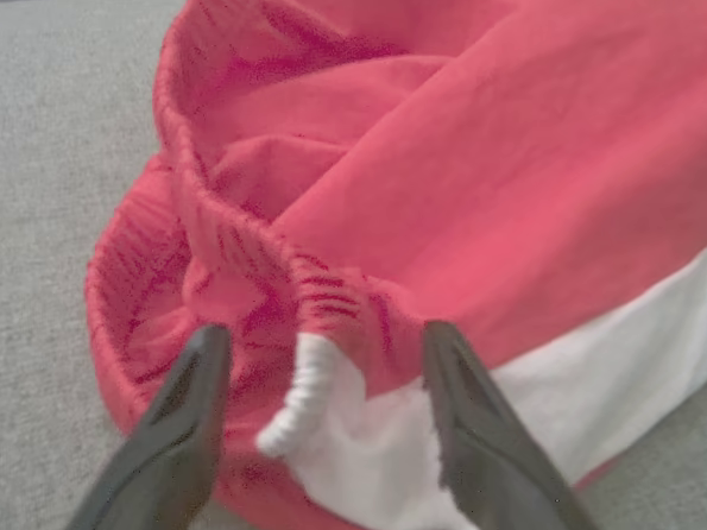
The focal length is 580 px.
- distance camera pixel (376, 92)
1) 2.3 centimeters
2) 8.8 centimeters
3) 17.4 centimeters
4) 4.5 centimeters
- 3
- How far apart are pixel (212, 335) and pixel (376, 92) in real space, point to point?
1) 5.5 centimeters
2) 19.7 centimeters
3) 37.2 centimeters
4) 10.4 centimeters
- 4
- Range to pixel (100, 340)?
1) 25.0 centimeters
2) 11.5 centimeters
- 2
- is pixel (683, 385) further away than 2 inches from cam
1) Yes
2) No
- 1
